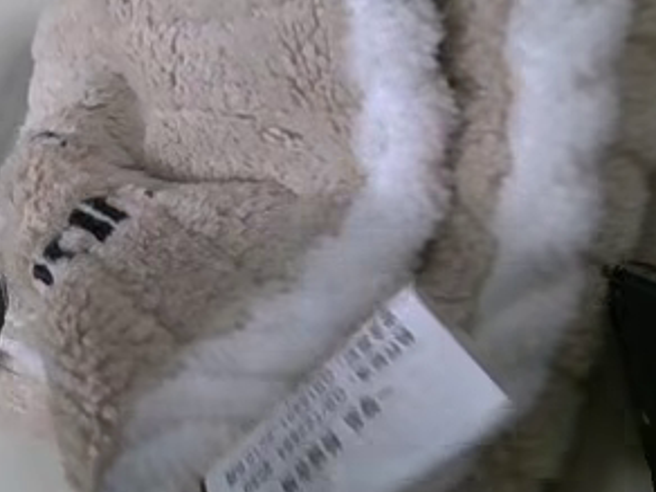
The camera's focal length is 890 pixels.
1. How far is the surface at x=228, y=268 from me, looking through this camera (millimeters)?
96mm
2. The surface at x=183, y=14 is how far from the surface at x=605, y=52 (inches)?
2.0in
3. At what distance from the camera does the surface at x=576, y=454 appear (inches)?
3.9in
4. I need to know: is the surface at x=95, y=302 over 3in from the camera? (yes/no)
yes
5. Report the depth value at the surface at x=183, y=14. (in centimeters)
10.9cm
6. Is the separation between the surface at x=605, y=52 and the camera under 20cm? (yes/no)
yes
